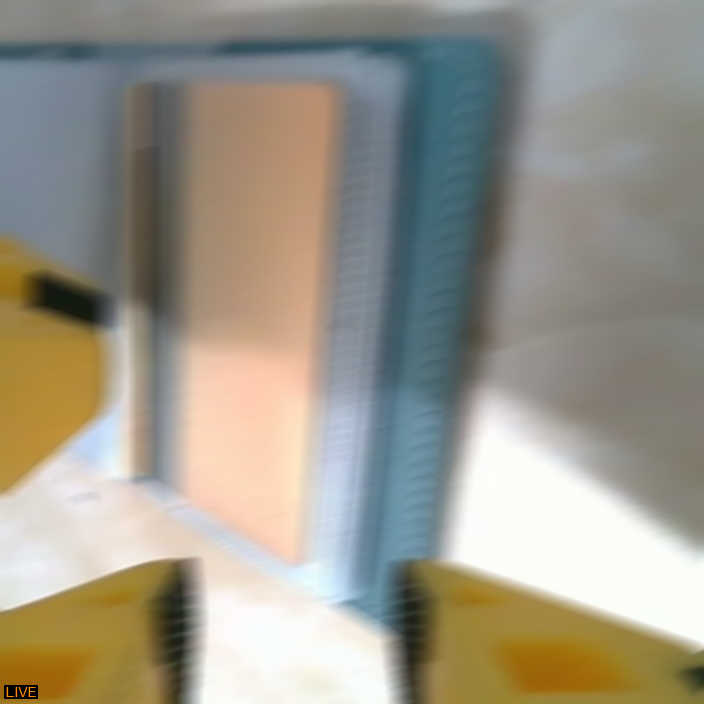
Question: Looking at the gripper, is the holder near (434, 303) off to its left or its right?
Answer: Right.

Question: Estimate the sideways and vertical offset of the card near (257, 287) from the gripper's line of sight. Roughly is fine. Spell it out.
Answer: Left: six millimetres / up: twenty-four millimetres.

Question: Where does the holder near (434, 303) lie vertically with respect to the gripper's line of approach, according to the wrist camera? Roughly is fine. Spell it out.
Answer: Up: twenty-six millimetres.

